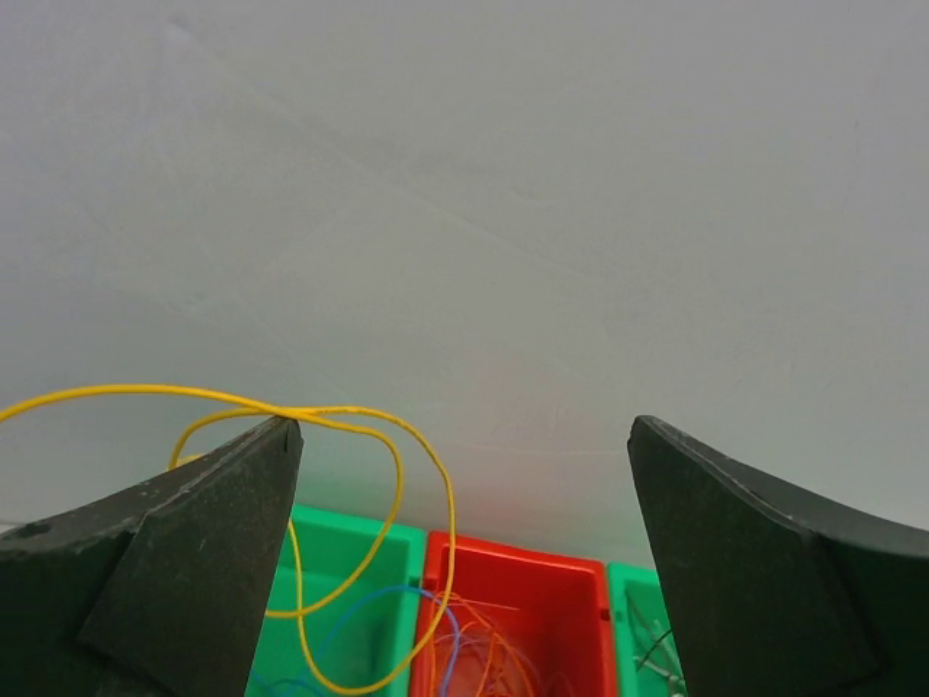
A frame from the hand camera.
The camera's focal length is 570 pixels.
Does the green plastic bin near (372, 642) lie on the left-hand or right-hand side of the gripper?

Left, I think.

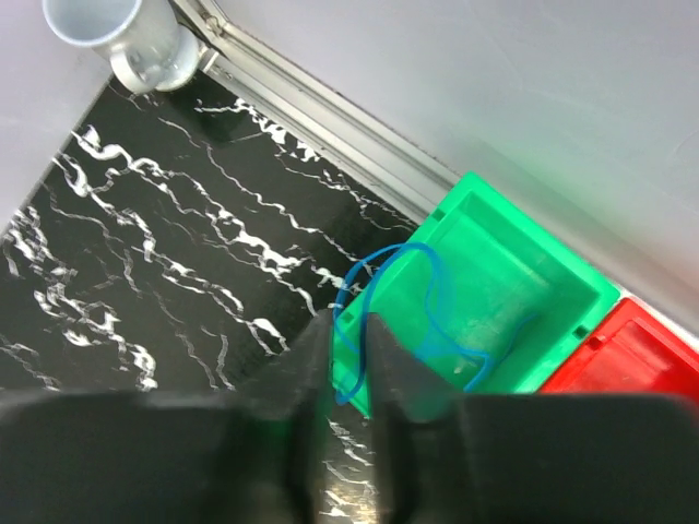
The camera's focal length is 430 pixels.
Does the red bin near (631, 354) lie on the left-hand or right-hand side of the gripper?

Right, I think.

